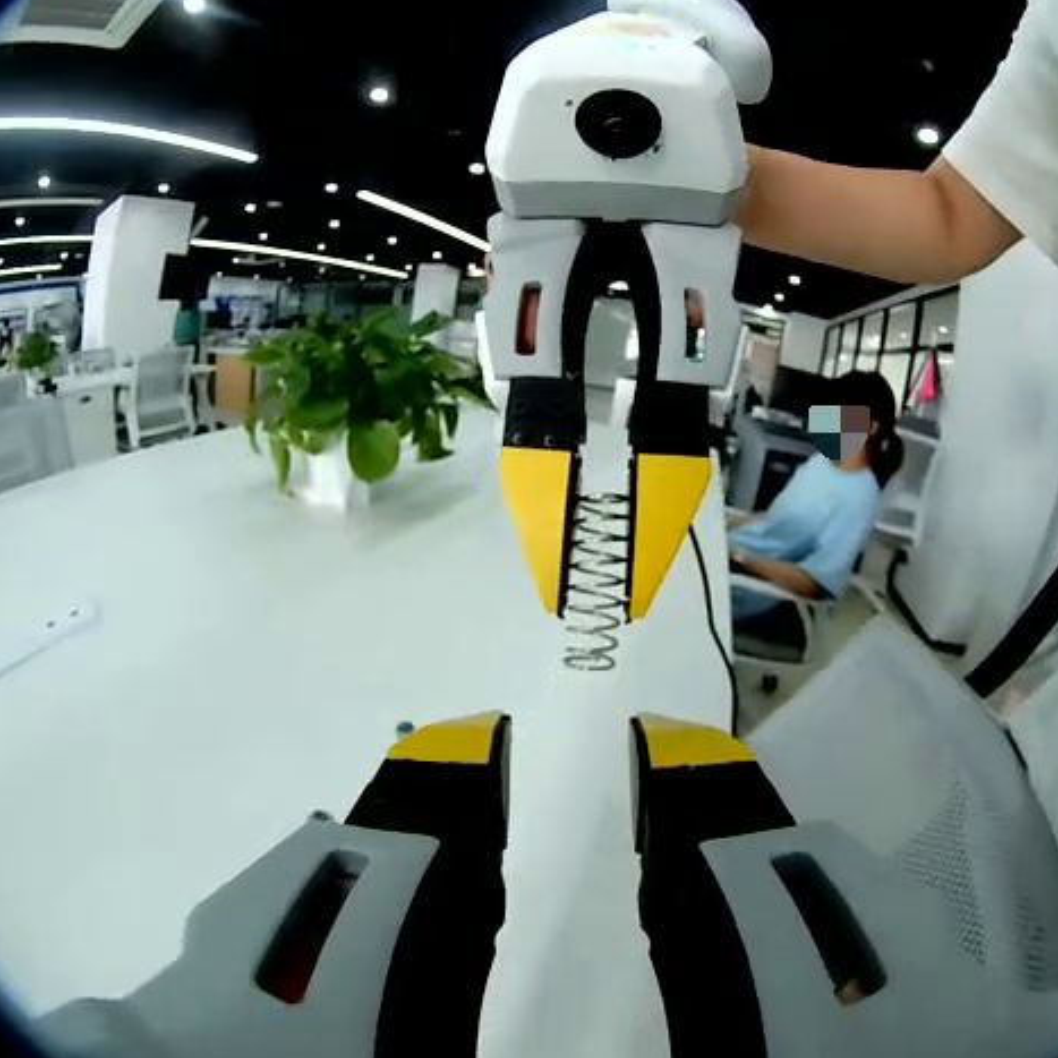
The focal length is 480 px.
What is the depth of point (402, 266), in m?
5.346
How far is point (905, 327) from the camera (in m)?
3.669
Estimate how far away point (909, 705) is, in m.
0.210
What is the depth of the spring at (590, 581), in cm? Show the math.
Real size ≈ 1.5 cm
Edge pixels: (568, 580), (623, 583)
Apparent size = √((623 − 568)² + (583 − 580)²) = 55 px
Depth = focal length × real size ÷ apparent size = 480 × 1.5 ÷ 55 = 13.1 cm
